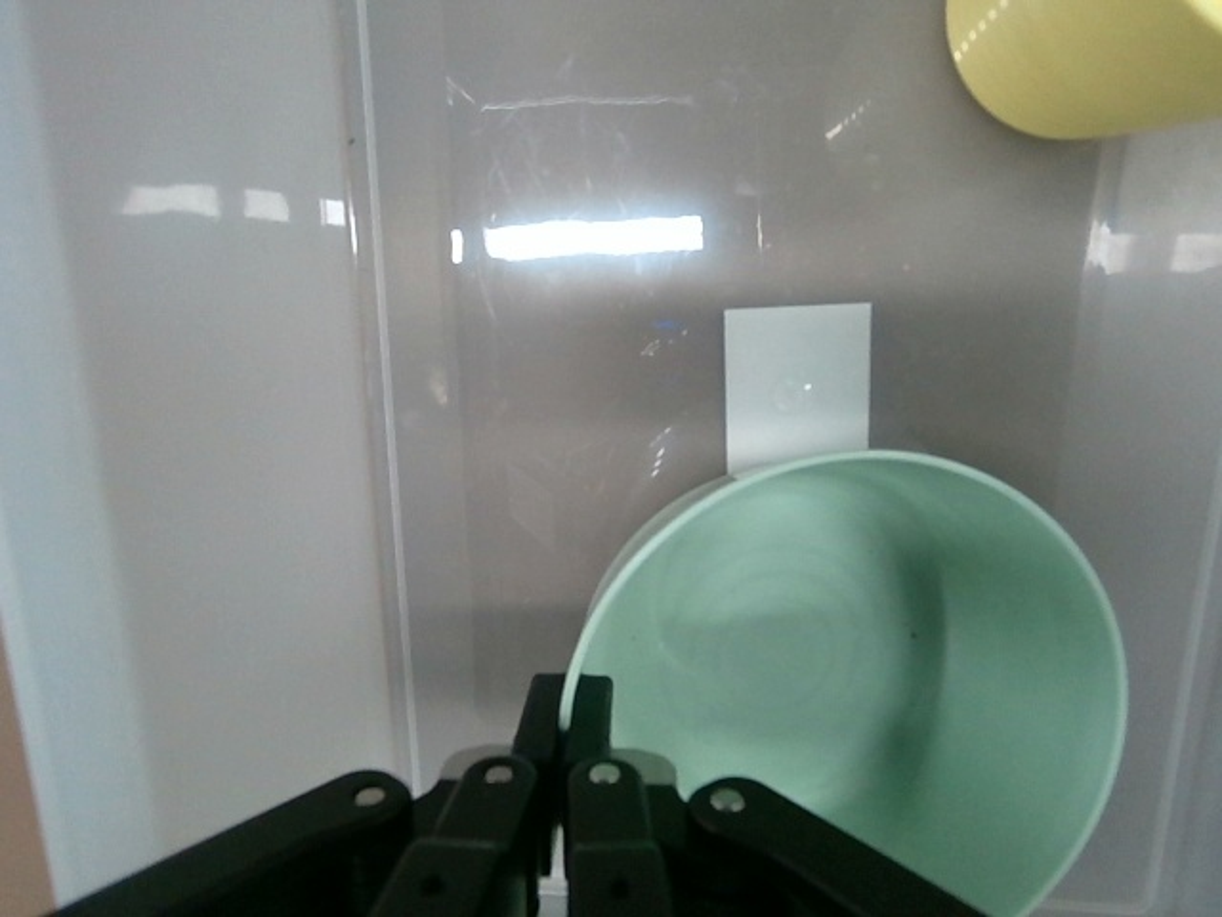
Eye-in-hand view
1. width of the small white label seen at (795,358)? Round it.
3 centimeters
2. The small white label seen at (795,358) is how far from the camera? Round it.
18 centimeters
